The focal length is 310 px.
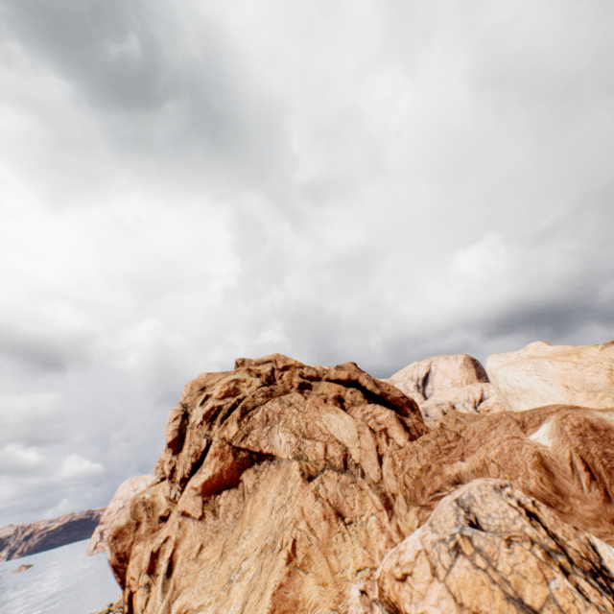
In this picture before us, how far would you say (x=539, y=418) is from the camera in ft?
68.1

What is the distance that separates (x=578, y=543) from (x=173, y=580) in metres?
24.6

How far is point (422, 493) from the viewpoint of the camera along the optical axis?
23.9 meters

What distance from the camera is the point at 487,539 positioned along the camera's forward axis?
51.3ft

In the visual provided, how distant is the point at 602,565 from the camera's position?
15172mm

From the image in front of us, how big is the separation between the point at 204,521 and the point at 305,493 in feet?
27.3

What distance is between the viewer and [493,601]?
14156 millimetres

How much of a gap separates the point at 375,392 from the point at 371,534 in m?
18.0

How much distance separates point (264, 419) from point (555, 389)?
87.7ft

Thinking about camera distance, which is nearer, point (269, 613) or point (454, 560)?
point (454, 560)

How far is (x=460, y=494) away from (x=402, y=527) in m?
6.01

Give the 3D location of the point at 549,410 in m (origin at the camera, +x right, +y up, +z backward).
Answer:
(17.11, -7.29, -21.69)

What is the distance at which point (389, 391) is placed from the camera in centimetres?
4416

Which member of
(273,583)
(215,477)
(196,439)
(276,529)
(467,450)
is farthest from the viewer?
(196,439)

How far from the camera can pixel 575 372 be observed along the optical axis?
27.6m

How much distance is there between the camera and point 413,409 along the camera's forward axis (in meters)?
43.1

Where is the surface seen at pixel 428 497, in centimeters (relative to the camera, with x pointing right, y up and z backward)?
(914, -1434, -2311)

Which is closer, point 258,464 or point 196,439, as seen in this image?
point 258,464

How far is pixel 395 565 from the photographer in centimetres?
1677

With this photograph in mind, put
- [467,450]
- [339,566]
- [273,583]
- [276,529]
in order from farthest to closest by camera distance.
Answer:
1. [467,450]
2. [276,529]
3. [339,566]
4. [273,583]

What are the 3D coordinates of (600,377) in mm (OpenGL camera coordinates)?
(24717, -5947, -25891)

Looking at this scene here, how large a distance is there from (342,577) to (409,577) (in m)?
4.97

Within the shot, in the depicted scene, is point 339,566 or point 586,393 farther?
point 586,393
